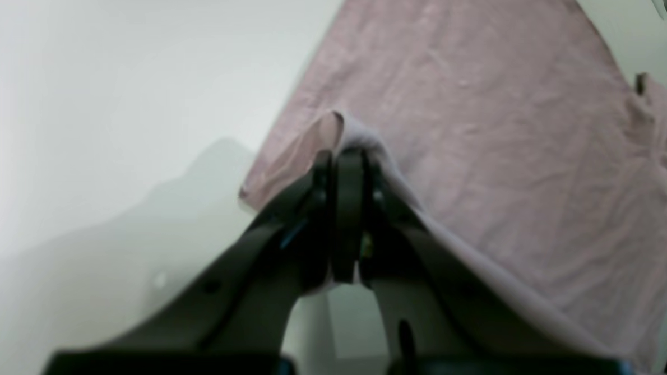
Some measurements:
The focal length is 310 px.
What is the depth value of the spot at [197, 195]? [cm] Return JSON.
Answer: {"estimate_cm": 15.7}
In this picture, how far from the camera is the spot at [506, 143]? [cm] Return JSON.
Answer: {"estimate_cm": 23.4}
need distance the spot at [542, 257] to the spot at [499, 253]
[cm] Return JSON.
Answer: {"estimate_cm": 4.6}
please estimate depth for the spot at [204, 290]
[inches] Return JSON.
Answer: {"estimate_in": 2.5}
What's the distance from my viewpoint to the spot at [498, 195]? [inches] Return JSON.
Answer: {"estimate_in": 8.9}
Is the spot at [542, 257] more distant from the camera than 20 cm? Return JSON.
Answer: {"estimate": true}
